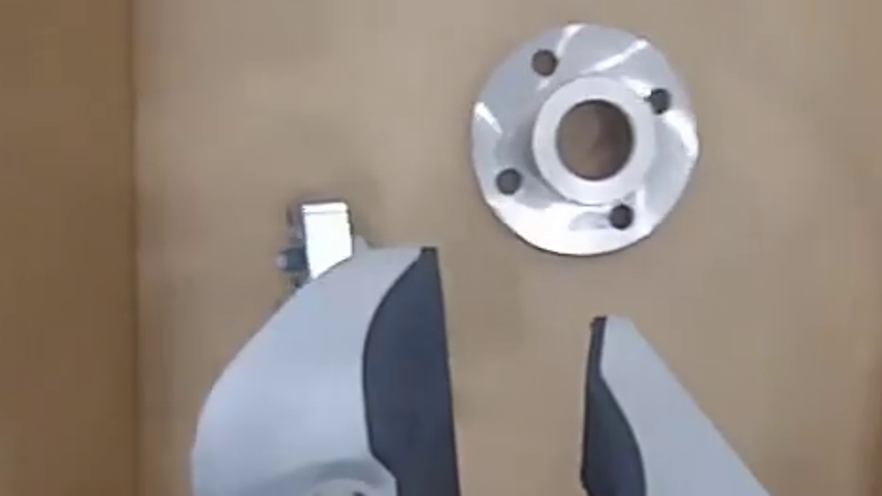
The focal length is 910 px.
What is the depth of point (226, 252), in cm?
22.5
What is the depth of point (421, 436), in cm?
11.4
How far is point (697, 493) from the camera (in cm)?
10.0
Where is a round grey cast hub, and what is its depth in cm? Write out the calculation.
Pixel: (582, 139)
Edges: (526, 41), (639, 239)
Size in pixels = √((639 - 526)² + (239 - 41)²) = 228 px
Physical size ≈ 5.6 cm
Depth = focal length × physical size / size in pixels = 910 × 5.6 / 228 = 22.4 cm
